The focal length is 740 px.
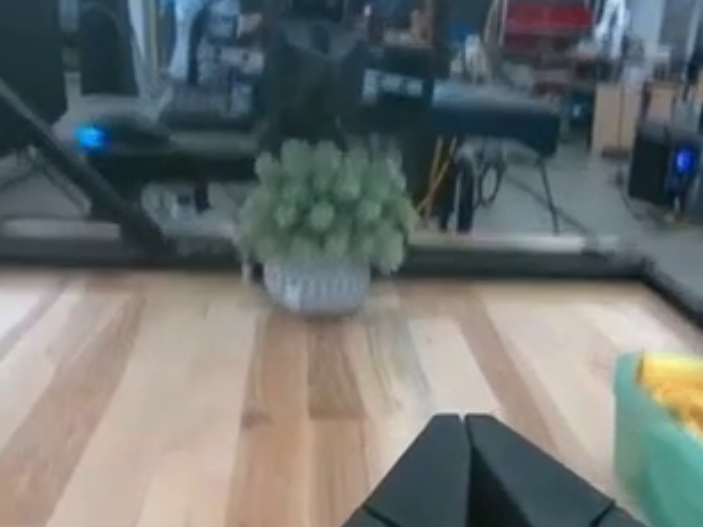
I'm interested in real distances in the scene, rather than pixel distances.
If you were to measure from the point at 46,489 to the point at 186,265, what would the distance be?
37.8 centimetres

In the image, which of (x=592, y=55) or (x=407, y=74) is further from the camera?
(x=592, y=55)

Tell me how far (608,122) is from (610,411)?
4354 millimetres

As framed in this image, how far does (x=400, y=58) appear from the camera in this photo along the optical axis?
58.0 cm

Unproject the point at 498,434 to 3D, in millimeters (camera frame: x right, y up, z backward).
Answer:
(19, -22, -94)

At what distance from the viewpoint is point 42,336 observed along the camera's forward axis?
58.0 centimetres

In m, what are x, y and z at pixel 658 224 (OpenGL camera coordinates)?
(1.852, 0.233, -4.409)

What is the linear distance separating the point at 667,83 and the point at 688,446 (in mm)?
4525

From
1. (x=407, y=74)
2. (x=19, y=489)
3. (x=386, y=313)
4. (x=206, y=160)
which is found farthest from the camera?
(x=206, y=160)

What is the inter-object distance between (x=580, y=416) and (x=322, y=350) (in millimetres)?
201

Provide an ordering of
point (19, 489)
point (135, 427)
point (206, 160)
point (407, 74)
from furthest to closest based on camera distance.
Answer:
point (206, 160)
point (407, 74)
point (135, 427)
point (19, 489)

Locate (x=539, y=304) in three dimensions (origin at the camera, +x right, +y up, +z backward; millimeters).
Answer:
(181, -40, -705)

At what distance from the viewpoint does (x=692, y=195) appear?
4.42 m

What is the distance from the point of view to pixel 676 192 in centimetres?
441.8

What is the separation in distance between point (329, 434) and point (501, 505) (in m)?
0.39

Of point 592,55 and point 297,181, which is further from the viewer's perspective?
point 592,55

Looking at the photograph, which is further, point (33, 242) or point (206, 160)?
point (206, 160)

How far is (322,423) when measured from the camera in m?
0.47

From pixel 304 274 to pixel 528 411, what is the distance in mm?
224

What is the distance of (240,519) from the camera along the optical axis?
372 millimetres

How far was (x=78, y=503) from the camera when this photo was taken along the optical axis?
0.38 m

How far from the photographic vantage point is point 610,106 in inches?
176.78

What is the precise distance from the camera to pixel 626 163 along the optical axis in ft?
15.05
